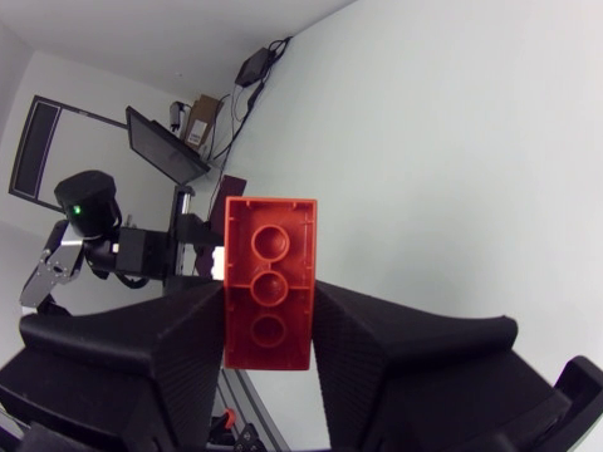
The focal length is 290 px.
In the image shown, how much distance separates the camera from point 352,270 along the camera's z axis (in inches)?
14.64

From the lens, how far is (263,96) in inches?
35.08

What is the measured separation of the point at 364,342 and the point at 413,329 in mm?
11

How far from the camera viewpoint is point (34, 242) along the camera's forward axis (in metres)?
1.79

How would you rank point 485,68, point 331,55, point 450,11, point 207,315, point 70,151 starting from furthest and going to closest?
point 70,151, point 331,55, point 450,11, point 485,68, point 207,315

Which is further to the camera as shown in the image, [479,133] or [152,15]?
[152,15]

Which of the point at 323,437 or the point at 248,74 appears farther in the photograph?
the point at 248,74

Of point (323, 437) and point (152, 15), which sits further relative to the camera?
point (152, 15)

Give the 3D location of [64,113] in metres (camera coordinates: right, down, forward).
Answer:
(-2.158, -1.022, 1.805)

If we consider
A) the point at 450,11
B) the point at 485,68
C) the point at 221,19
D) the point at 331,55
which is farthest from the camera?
the point at 221,19

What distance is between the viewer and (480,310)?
21.9 centimetres

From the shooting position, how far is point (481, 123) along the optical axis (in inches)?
10.05

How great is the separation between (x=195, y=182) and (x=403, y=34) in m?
1.28

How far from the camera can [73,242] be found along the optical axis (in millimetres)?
263

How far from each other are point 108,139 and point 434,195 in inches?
106.52

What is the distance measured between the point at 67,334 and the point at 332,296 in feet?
0.23

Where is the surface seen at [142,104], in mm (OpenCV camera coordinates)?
(-1437, -1107, 2155)

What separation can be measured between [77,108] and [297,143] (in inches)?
100.06

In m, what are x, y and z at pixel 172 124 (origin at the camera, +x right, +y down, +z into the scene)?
(-0.593, -0.469, 1.174)

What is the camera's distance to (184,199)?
11.85 inches

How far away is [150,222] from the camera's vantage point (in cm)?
249.6

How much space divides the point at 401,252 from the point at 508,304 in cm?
14.2

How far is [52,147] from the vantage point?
5.998ft
